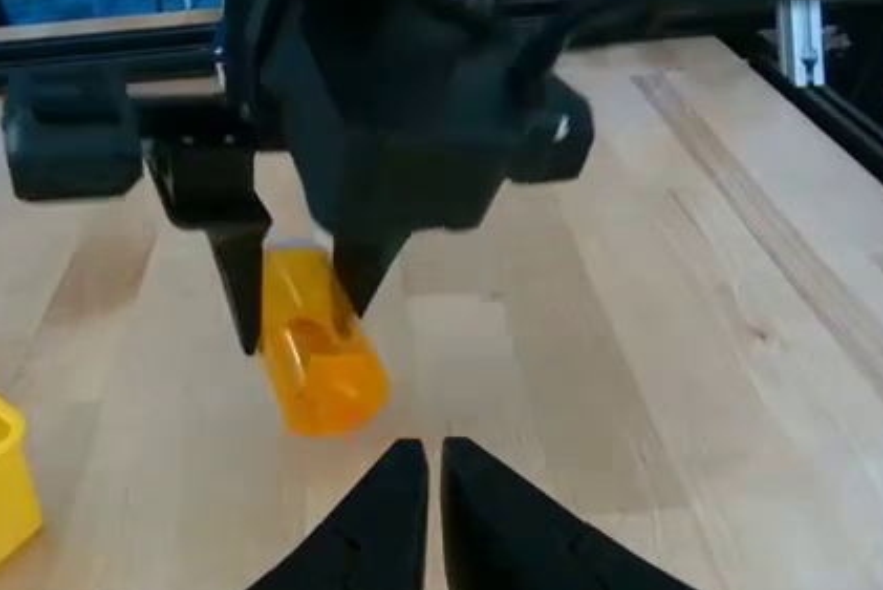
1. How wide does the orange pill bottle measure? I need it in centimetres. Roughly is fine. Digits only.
4
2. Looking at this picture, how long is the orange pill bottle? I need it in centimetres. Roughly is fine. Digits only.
8
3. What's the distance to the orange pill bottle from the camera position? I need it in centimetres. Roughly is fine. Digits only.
25
